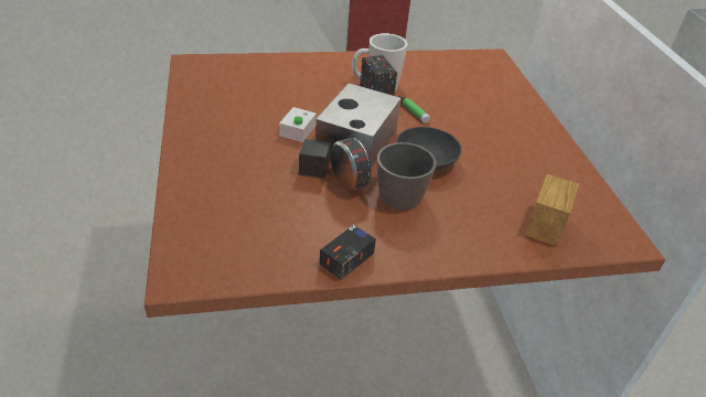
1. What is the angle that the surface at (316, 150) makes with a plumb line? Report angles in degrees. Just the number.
88
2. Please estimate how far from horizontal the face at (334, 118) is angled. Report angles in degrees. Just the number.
2
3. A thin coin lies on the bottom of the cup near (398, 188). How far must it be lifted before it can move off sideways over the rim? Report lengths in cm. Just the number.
6.9
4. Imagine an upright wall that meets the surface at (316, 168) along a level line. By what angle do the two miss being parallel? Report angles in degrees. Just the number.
0
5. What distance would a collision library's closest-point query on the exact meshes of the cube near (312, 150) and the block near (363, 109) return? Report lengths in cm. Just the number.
1.3
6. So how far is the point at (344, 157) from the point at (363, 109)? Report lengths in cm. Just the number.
14.0
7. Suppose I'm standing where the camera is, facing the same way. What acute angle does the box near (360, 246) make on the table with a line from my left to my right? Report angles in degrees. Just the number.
49
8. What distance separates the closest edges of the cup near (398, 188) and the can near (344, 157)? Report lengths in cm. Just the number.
0.9
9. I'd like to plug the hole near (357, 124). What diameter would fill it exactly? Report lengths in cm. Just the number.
2.9
